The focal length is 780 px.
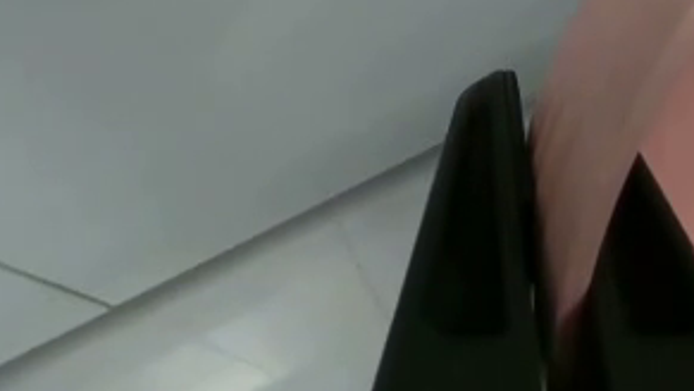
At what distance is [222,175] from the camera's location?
41.4 cm

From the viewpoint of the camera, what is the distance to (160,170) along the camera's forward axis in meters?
0.38

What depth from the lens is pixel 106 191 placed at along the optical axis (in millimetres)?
375

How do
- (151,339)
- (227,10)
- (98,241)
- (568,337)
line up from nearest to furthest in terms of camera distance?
(568,337), (227,10), (98,241), (151,339)

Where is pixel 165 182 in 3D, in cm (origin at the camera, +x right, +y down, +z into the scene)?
(-8.4, -0.6, 39.2)

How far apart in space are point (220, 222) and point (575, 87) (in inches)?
15.11

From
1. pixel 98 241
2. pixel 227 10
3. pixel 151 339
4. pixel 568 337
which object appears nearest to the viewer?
pixel 568 337

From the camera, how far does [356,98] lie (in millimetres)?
407

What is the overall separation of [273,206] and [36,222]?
0.14 metres

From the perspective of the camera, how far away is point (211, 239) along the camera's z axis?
48.4 cm

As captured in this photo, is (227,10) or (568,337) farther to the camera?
(227,10)

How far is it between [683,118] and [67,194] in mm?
285

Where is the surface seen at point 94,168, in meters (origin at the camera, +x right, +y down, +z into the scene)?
(-0.105, -0.012, 0.353)

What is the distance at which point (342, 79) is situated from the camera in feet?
1.25

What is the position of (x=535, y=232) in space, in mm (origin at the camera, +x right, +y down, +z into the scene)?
(24, 5, 96)

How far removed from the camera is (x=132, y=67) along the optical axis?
11.82 inches

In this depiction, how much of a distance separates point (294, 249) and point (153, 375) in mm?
148

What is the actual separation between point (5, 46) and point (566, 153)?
219 mm

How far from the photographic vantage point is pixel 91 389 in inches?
26.30

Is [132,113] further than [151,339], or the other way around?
[151,339]

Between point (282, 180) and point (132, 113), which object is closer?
point (132, 113)

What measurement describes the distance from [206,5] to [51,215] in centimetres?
13.8

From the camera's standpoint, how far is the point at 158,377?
667mm
